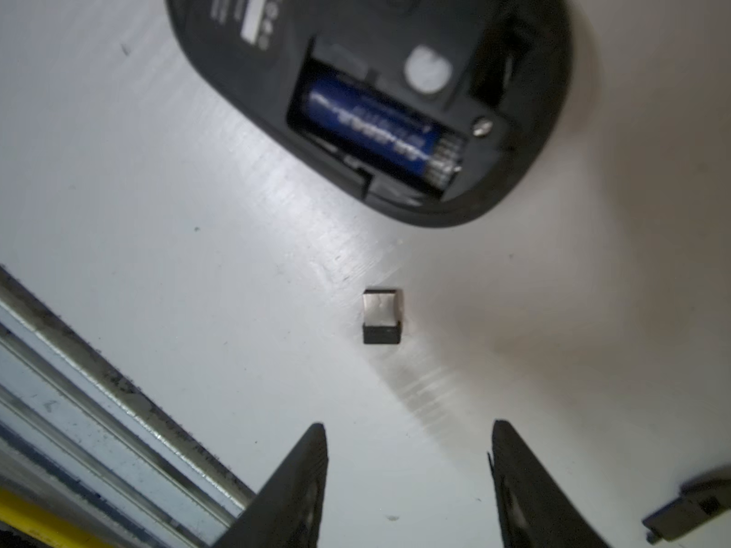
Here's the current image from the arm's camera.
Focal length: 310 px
Input: If the arm is centered on the upturned mouse and needs to be centered on the blue battery at pixel (376, 129), does it move left or right in the camera view?
Options: right | left
Output: right
Input: From the camera's view, which side of the blue battery at pixel (376, 129) faces away from the upturned mouse, right or left, so a sideways reach there won't hit the upturned mouse?
Options: right | left
Output: right
Input: Does the wireless mouse receiver miss out on being the less distant of it and the upturned mouse from the lens?
Options: no | yes
Output: yes
